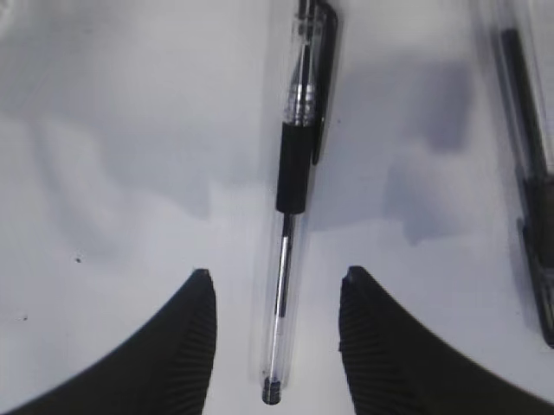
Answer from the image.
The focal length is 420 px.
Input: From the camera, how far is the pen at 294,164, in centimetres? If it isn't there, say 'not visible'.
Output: 13.7 centimeters
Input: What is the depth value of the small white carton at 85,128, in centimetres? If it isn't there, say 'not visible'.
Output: not visible
